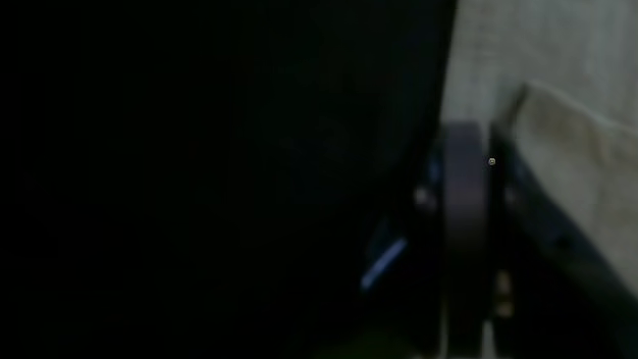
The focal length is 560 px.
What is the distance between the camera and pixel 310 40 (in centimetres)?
19.9

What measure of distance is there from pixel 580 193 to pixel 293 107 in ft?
0.333

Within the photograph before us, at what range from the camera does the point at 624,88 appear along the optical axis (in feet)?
0.550

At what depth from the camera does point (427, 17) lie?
18.9cm

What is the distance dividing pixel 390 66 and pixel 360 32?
0.054ft

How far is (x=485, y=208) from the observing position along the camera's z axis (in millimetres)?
93

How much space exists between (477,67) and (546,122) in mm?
30

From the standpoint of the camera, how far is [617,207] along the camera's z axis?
16.5cm

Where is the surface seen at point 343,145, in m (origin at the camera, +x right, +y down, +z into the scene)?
(0.009, -0.012, 0.192)

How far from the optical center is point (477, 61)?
0.597 ft

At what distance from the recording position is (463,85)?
182mm

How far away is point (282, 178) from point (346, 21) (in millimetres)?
58

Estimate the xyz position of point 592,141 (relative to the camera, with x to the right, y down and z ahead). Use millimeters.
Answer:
(89, -13, 168)

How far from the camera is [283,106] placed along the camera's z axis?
199 mm

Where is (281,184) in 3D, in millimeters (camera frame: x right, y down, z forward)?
(-11, 2, 197)

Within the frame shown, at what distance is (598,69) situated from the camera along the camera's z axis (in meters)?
0.171

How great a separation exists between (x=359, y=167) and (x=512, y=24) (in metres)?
0.071

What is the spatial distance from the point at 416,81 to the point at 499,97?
0.095 feet
